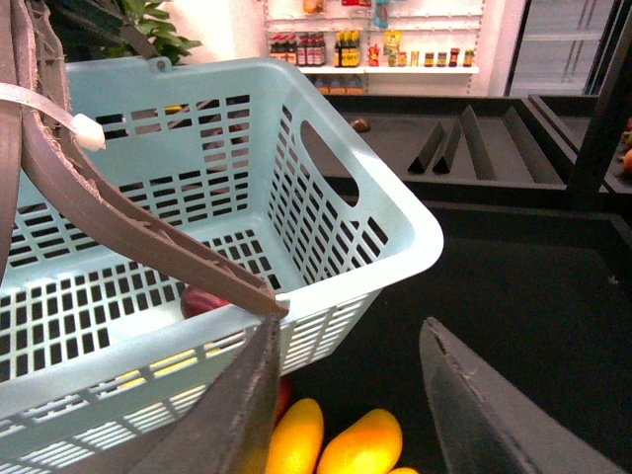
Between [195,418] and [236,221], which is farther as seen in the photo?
[236,221]

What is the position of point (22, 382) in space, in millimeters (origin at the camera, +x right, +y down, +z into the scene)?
(-118, 56, 156)

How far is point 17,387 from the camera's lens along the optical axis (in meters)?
0.155

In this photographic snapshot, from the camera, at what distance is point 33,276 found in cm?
42.2

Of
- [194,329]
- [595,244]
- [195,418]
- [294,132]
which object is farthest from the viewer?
[595,244]

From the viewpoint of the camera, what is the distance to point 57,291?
419 millimetres

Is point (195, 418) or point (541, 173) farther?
point (541, 173)

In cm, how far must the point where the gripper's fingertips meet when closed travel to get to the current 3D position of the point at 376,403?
46.0

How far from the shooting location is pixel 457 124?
4.513 ft

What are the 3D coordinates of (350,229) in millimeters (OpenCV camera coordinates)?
(28, -10, 333)

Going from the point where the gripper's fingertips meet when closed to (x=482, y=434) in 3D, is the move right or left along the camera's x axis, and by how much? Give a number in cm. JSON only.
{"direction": "right", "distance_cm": 2.2}

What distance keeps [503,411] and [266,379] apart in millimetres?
46

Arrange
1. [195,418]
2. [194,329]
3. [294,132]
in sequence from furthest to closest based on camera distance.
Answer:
[294,132], [194,329], [195,418]

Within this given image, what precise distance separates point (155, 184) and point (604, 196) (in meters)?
0.872

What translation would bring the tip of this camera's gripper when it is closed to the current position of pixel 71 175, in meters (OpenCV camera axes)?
(-0.077, -0.041, 0.010)

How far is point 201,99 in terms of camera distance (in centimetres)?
38.8

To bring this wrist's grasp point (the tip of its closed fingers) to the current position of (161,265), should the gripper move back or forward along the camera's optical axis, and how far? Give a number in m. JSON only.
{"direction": "forward", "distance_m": 0.031}

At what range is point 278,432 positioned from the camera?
1.453ft

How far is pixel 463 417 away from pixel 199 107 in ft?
1.276

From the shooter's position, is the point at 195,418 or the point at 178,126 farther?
the point at 178,126

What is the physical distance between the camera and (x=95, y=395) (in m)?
0.204

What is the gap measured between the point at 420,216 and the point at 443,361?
0.185m

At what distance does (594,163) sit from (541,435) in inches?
34.04

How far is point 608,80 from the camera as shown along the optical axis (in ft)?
2.251

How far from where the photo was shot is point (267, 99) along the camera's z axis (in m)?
0.409

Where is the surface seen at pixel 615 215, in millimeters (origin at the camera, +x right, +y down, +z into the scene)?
(579, -50, 754)

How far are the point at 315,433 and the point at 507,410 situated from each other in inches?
16.54
